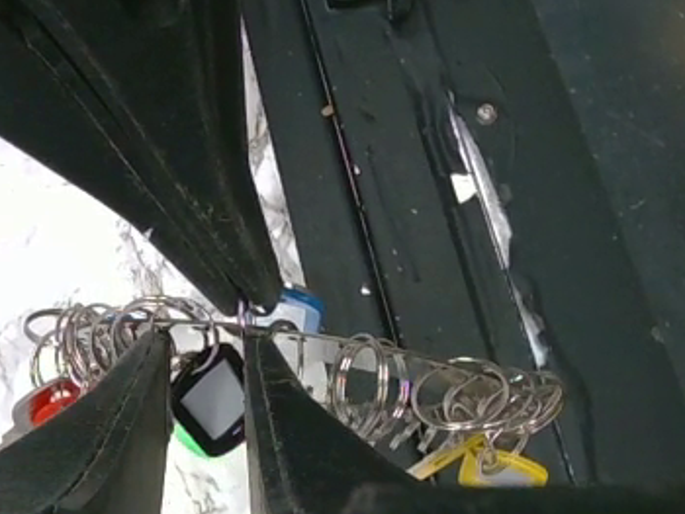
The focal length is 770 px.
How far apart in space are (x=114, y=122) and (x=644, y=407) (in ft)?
1.104

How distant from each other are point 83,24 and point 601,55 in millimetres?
391

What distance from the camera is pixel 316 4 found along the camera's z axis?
0.435 meters

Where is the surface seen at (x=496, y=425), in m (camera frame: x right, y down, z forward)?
(0.038, 0.043, 0.201)

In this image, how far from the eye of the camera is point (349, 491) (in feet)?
0.251

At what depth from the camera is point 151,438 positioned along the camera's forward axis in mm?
111

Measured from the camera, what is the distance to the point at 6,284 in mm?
375

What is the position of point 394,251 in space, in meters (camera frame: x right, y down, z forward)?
(0.025, -0.003, 0.399)

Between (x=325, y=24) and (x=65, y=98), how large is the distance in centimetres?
34.6

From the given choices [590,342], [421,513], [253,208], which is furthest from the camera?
[590,342]

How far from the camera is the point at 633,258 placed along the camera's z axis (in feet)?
1.327

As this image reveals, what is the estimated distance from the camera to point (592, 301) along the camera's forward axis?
15.60 inches

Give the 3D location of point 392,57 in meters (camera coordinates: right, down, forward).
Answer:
(0.026, -0.110, 0.428)

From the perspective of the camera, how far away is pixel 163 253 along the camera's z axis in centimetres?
13.5

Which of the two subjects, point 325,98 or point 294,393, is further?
point 325,98

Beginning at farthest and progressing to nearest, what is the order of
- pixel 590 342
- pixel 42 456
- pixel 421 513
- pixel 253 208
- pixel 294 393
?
pixel 590 342
pixel 253 208
pixel 294 393
pixel 42 456
pixel 421 513

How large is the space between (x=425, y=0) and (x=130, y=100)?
0.359 metres

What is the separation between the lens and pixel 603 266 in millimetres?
402

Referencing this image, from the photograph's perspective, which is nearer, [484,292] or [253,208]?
[253,208]

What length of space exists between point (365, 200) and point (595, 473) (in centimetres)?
17.1

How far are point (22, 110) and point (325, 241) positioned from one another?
0.298 metres

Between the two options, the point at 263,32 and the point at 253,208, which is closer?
the point at 253,208

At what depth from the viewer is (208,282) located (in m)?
0.144
